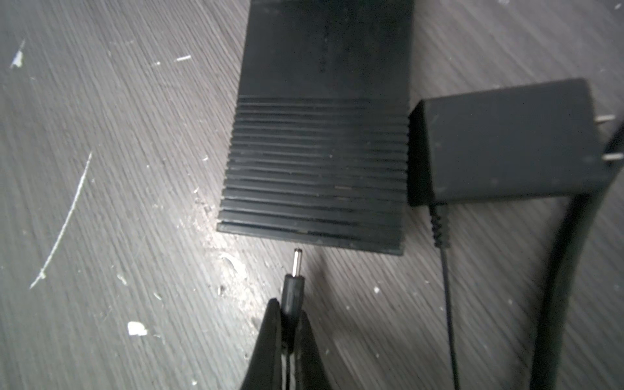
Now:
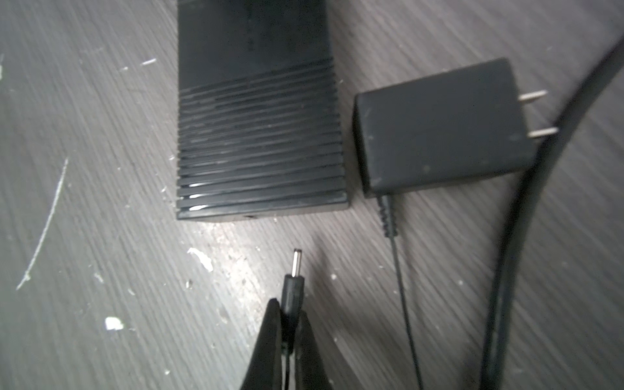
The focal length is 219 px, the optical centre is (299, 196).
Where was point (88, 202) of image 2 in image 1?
[112, 199]
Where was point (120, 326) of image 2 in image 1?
[144, 331]
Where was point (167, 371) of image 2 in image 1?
[194, 382]
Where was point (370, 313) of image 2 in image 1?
[414, 328]
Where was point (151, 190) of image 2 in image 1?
[182, 190]
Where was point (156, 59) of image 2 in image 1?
[191, 56]
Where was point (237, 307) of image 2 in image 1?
hidden
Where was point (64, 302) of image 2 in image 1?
[82, 303]
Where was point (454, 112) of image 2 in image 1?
[522, 130]
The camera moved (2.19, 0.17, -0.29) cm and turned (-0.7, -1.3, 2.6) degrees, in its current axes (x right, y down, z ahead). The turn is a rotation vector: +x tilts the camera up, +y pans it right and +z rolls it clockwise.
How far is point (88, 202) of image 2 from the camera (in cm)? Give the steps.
Match in image 1: (112, 199)
Lens distortion: small
Corrected for the turn = (112, 199) rotated by (0.7, 1.3, -2.6) degrees = (121, 205)
Disparity in x = 121 - 88 = 33 px
Pixels from centre = 121 - 299 = -178 px
Depth = (focal length * move right - pixels from centre * move ahead) / disparity = (219 * 2.19 - (-178) * (-0.29)) / 33 = (479.61 - 51.62) / 33 = 427.99 / 33 = 13.0 cm
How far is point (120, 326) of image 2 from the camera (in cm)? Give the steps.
Match in image 1: (144, 331)
Lens distortion: small, but non-square pixels can throw off triangulation
Depth ≈ 11.6 cm
